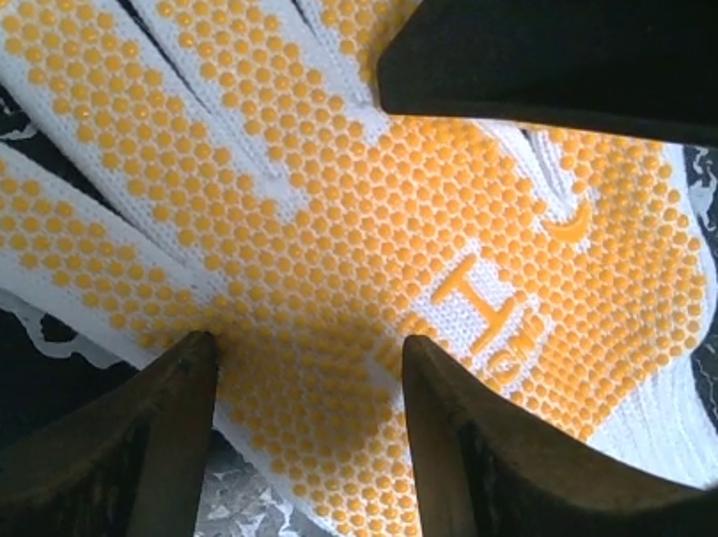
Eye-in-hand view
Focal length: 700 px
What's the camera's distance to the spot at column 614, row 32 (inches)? The spot at column 614, row 32 sits about 4.6 in away.
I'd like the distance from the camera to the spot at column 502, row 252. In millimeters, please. The camera is 166 mm from the spot at column 502, row 252.
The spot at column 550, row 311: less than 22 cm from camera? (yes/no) Yes.
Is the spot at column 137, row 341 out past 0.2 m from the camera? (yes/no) No.
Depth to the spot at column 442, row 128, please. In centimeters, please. Roughly 15.9 cm.
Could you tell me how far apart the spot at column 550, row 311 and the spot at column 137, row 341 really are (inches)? My estimate is 3.8 in.
